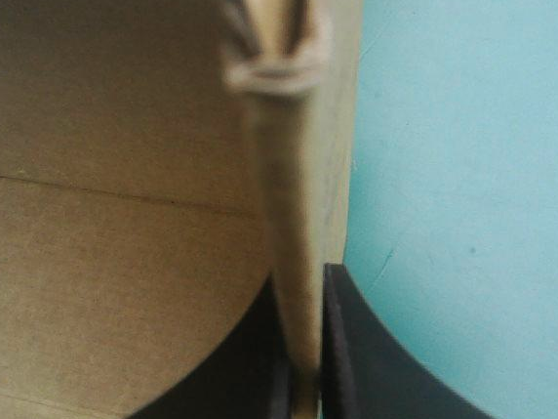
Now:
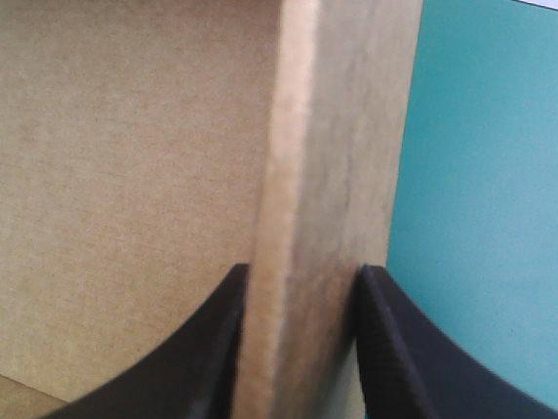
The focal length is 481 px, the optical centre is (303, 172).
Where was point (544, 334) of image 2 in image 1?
[440, 5]
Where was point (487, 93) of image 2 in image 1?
out of view
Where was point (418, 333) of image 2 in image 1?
on the gripper
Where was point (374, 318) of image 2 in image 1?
on the gripper
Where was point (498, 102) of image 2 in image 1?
out of view
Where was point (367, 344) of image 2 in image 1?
on the gripper
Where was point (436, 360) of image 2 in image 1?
on the gripper
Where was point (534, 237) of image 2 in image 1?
out of view
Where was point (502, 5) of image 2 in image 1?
out of view
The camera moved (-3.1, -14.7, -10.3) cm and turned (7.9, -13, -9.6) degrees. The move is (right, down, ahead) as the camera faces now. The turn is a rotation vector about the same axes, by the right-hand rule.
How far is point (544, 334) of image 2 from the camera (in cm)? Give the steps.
Same point in image 1: (440, 5)
Lens distortion: small
Corrected for the turn = (440, 5) rotated by (-7.9, 13, 9.6) degrees = (584, 99)
Shift in y = 99 − 334 = -235 px
Pixels from centre = 99 − 172 = -73 px
Depth = (focal length × move down − pixels from centre × move ahead) / shift = (481 × (-14.7) − (-73) × (-10.3)) / (-235) = (-7070.7 − 751.9) / (-235) = -7822.6 / (-235) = 33.3 cm
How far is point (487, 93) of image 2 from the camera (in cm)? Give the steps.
Same point in image 1: out of view, so can't triangulate
Depth by eye ≈ 41.4 cm
